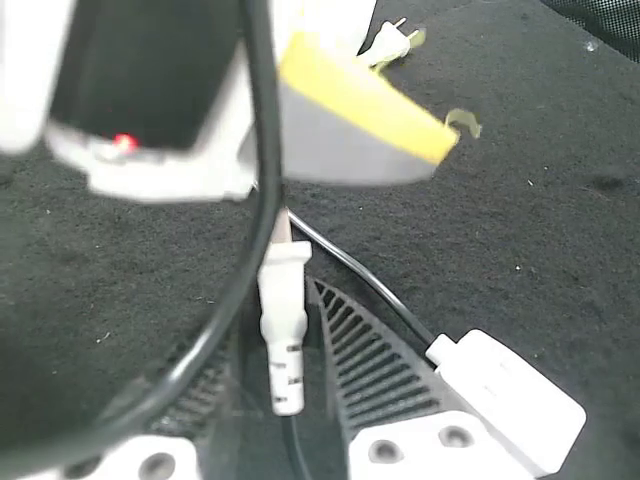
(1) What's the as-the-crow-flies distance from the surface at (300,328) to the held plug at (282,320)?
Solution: around 5mm
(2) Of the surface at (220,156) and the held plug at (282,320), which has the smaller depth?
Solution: the surface at (220,156)
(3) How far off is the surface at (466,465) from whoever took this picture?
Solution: around 72mm
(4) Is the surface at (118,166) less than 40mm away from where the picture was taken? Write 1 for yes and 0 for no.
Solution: 0
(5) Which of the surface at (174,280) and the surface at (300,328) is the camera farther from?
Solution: the surface at (174,280)
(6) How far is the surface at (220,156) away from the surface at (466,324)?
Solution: around 154mm
